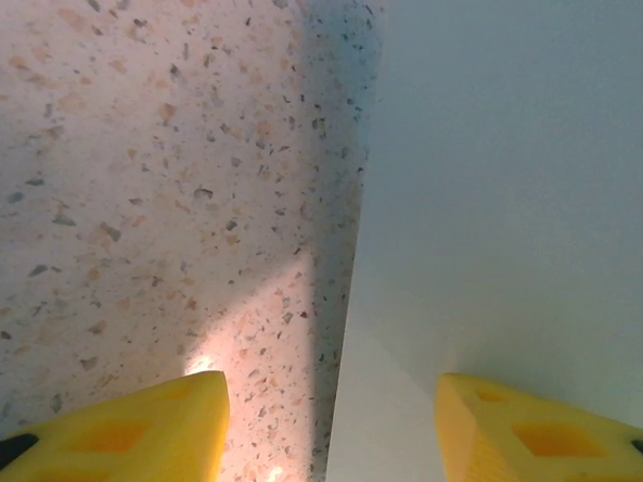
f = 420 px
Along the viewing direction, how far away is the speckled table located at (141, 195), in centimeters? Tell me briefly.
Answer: 9.0 cm from the camera.
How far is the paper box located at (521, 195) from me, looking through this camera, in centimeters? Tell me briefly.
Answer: Roughly 7.7 cm from the viewpoint.
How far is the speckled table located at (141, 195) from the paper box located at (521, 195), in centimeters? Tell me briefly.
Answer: Straight line: 7.6 cm.
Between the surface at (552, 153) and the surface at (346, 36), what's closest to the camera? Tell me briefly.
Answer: Looks like the surface at (552, 153).
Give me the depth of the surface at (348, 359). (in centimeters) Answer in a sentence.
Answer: It's roughly 11.6 cm from the lens.
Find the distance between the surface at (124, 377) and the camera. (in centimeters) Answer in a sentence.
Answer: It's about 9.2 cm away.
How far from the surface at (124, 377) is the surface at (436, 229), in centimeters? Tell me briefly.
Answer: Around 7.5 cm, point to point.
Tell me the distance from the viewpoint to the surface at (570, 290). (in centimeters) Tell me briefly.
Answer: 7.4 cm or so.
